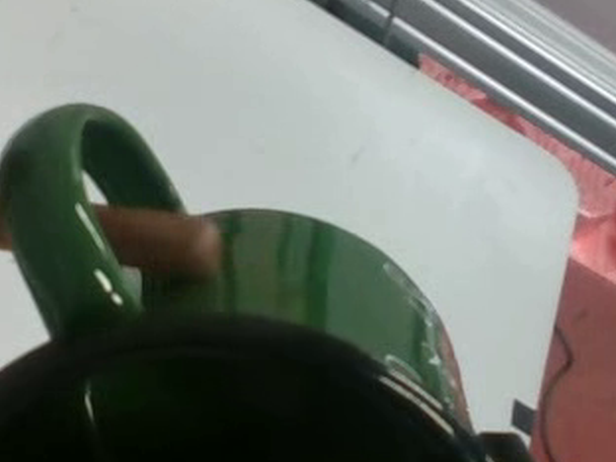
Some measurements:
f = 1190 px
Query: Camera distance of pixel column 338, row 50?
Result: ~732 mm.
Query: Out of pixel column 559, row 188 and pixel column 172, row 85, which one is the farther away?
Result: Pixel column 559, row 188.
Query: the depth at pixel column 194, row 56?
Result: ~671 mm.
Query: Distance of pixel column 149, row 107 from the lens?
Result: ~633 mm.
